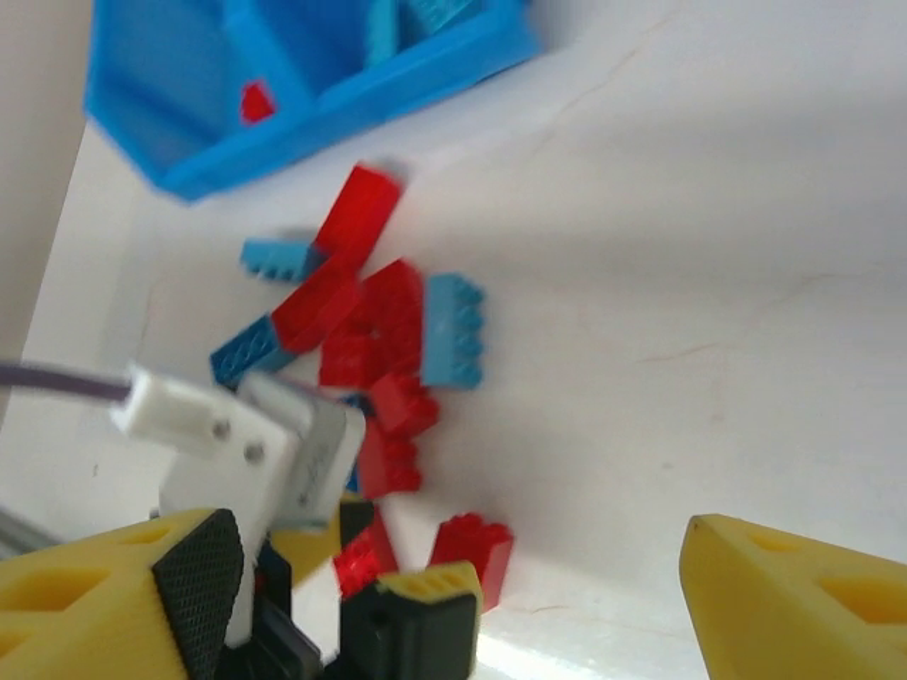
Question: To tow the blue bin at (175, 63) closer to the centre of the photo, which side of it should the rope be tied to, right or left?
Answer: right

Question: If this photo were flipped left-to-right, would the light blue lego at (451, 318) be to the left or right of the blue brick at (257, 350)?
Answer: left

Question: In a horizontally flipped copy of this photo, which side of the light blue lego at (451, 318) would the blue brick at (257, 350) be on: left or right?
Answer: right

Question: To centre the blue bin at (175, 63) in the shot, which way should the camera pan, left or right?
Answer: left

